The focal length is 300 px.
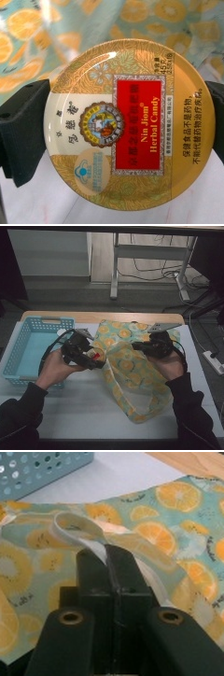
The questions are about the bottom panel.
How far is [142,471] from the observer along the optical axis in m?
0.40

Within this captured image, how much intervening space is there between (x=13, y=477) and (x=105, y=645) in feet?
0.97

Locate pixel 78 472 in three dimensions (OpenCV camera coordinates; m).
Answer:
(-0.046, -0.122, 0.390)

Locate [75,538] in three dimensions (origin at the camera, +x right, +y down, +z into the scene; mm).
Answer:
(-18, -13, 143)

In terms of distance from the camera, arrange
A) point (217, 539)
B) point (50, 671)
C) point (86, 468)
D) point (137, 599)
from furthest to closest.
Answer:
1. point (86, 468)
2. point (217, 539)
3. point (137, 599)
4. point (50, 671)

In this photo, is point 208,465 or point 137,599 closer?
point 137,599

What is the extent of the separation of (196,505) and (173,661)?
30.7cm

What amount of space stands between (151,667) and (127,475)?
0.35 metres

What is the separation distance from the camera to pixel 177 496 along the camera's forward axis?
35.1cm

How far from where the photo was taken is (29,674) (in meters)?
0.05

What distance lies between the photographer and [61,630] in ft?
0.22

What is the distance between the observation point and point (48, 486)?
37.3cm

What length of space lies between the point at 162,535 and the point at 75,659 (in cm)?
27.1

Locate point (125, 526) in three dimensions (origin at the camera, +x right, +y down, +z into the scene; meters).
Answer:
(0.014, -0.041, 0.324)

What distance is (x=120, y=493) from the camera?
0.37m

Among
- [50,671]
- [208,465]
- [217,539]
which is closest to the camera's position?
[50,671]

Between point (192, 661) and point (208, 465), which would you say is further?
point (208, 465)

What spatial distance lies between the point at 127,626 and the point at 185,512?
27.7 cm

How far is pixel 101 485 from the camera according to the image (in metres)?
0.38

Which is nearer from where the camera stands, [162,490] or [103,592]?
[103,592]

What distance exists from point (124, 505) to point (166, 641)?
0.932 feet

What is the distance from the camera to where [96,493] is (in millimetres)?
369

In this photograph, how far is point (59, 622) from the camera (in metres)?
0.07
